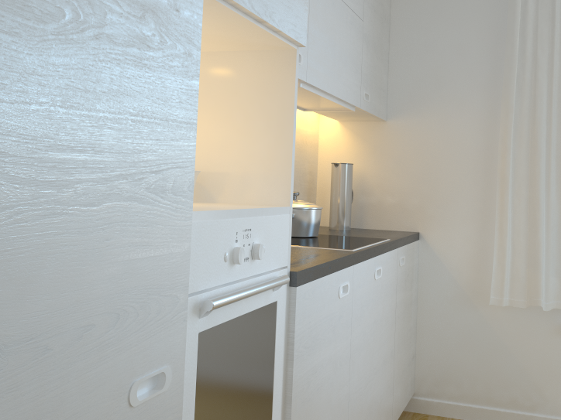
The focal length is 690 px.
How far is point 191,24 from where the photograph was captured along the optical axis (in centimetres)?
121

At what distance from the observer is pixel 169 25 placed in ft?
3.74

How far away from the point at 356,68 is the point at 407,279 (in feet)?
3.56

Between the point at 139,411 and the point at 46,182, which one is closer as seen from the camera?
the point at 46,182

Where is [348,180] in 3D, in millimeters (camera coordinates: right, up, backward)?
(359, 157, -3627)

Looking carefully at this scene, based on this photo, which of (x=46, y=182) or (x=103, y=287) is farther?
(x=103, y=287)

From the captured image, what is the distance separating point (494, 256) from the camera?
350 centimetres

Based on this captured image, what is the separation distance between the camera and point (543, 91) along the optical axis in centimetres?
339

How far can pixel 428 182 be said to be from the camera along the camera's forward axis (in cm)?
368

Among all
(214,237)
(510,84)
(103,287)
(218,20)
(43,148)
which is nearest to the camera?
(43,148)

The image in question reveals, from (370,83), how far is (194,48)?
225cm

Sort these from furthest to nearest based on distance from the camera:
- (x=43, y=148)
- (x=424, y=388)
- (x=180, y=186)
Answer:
(x=424, y=388) → (x=180, y=186) → (x=43, y=148)

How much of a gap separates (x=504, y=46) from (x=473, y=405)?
188 centimetres

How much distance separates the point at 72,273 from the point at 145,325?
0.22 meters

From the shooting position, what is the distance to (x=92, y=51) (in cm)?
95

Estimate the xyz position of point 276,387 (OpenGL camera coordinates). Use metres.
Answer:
(-0.01, -0.45, -1.79)

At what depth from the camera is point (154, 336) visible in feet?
3.83

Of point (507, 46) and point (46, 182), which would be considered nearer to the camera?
point (46, 182)

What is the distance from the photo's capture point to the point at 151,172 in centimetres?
112

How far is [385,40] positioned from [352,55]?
70 centimetres

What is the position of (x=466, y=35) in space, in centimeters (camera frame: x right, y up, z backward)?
(100, 94, -359)

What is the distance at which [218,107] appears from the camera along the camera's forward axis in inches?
74.2

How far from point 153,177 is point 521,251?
2.73 m
